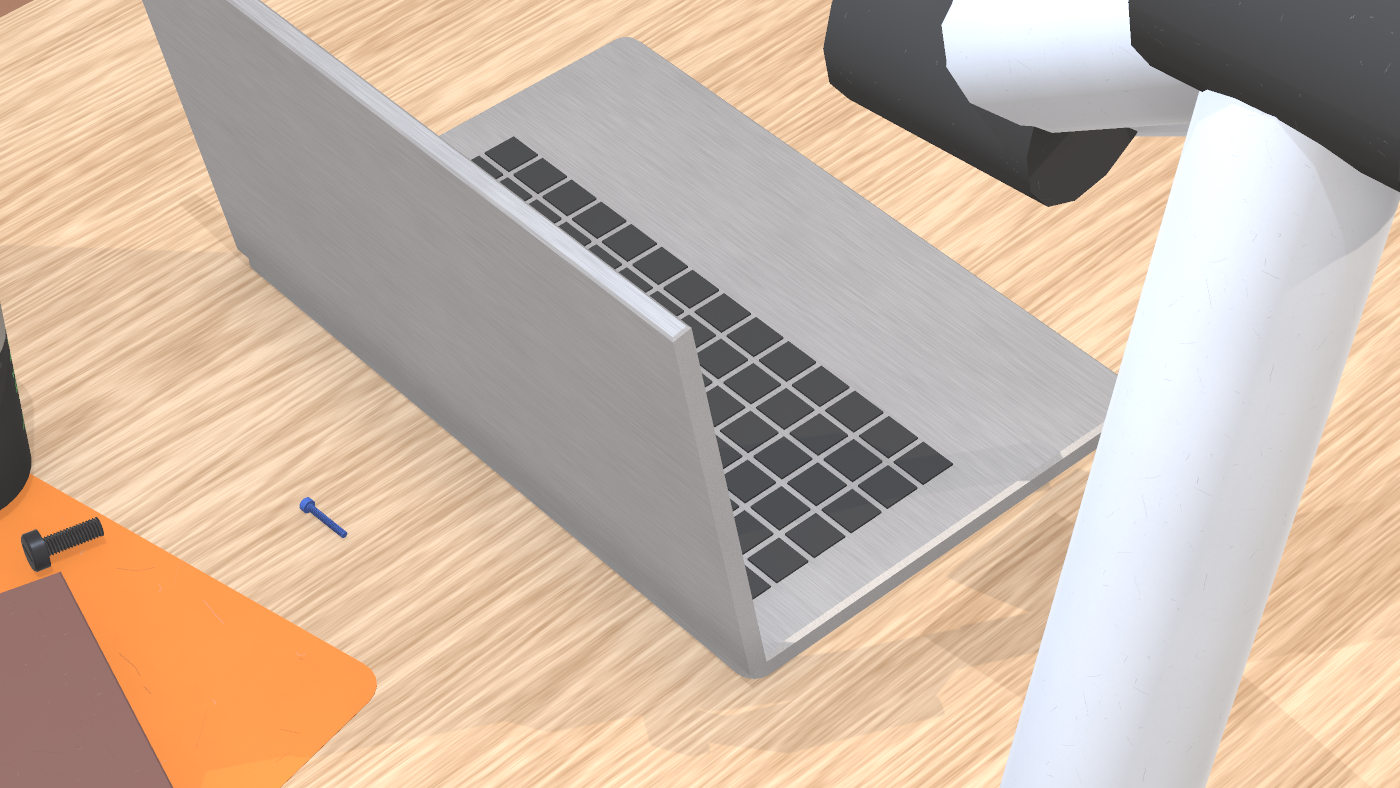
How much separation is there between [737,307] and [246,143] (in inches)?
8.22

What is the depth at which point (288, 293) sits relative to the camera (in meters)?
1.330

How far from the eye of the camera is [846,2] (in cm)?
92.5

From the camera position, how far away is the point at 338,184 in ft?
3.904

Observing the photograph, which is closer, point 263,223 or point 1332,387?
point 1332,387

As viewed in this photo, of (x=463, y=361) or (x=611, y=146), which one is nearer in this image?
(x=463, y=361)

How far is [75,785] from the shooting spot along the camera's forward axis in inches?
44.31

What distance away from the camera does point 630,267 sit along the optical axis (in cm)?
133.2

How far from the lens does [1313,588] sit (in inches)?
48.07

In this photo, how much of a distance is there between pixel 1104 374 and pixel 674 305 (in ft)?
0.570

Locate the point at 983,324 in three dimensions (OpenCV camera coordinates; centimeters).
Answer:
(11.3, -2.8, 130.7)

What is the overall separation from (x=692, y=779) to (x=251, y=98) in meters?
0.299

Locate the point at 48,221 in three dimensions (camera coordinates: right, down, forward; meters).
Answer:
(-0.273, -0.072, 1.370)

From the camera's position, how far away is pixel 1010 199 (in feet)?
4.530

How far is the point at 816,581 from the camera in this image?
1207 mm

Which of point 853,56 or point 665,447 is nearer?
point 853,56

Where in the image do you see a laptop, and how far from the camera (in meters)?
(598, 381), 1.107 meters

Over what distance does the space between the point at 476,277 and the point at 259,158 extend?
0.148 metres
